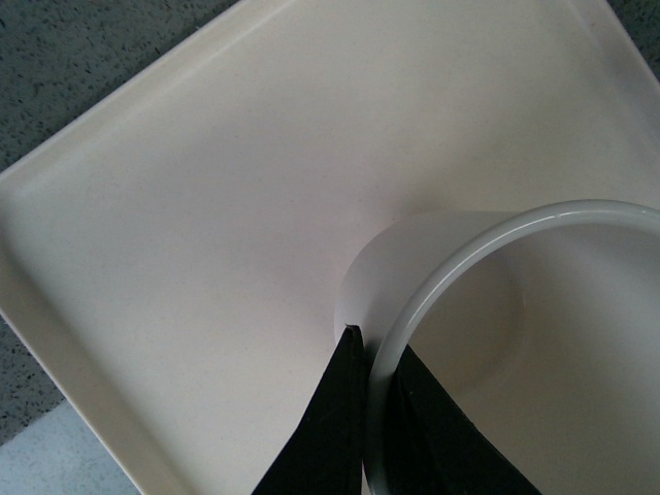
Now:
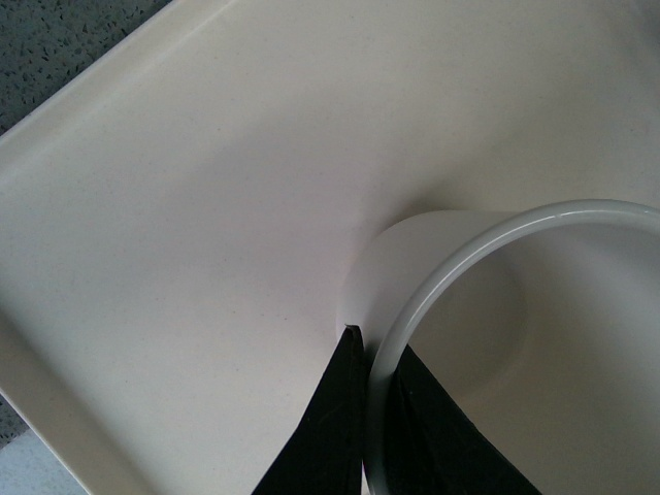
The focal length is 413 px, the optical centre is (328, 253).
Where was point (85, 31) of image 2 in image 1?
[123, 49]
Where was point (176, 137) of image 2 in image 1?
[199, 142]
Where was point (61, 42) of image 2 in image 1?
[102, 58]
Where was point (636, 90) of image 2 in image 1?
[598, 112]
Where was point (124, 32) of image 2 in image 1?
[157, 51]
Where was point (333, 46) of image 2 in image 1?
[338, 68]
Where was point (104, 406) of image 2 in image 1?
[126, 379]
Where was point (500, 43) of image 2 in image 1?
[482, 69]
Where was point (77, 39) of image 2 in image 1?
[116, 56]
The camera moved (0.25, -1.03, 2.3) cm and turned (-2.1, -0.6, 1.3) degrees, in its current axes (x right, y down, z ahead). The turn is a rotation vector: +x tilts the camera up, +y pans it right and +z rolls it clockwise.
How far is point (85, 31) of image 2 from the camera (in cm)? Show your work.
Match in image 1: (123, 49)
Lens distortion: small
With the camera's turn undone = (123, 49) rotated by (2.1, 0.6, -1.3) degrees = (120, 36)
Shift in x = 120 − 85 = 35 px
Pixels from centre = 120 − 328 = -208 px
Depth = (focal length × move right − pixels from centre × move ahead) / shift = (413 × 0.25 − (-208) × 2.3) / 35 = (103.25 − (-478.4)) / 35 = 581.65 / 35 = 16.6 cm
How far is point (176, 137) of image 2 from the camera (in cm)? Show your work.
Match in image 1: (199, 142)
Lens distortion: small
With the camera's turn undone = (199, 142) rotated by (2.1, 0.6, -1.3) degrees = (200, 129)
Shift in x = 200 − 176 = 24 px
Pixels from centre = 200 − 328 = -128 px
Depth = (focal length × move right − pixels from centre × move ahead) / shift = (413 × 0.25 − (-128) × 2.3) / 24 = (103.25 − (-294.4)) / 24 = 397.65 / 24 = 16.6 cm
